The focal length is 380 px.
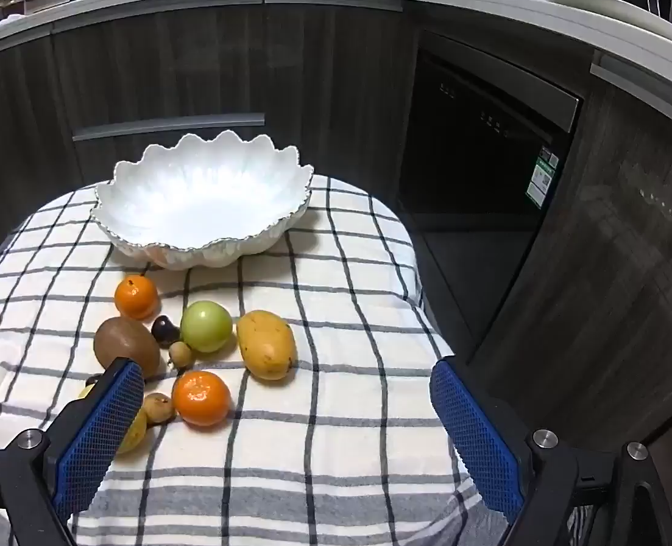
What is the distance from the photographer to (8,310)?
0.320 metres

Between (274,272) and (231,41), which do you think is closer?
(274,272)

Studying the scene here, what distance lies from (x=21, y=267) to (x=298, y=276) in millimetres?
380

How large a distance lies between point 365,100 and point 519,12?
599 millimetres

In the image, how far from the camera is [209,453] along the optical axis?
26.2 cm

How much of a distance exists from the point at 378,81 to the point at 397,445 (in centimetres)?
93.0

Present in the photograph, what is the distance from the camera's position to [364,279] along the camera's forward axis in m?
0.430

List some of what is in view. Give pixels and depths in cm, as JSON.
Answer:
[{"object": "empty bowl", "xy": [201, 199], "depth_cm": 52.3}, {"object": "cloth", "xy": [342, 443], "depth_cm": 28.3}]

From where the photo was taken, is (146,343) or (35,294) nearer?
(146,343)

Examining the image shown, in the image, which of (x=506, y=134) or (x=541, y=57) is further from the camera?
(x=506, y=134)

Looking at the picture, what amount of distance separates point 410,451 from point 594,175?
1.263 feet

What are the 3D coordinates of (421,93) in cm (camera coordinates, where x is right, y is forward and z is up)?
(23.3, 87.2, 45.4)

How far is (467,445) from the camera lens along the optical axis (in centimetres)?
8.7

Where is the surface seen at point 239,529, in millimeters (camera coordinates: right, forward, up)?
(-62, 218, -186)

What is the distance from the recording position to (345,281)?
42.6 cm

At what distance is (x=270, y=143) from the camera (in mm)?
530

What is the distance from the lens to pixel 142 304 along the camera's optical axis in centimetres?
34.0

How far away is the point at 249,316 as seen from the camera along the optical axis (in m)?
0.340
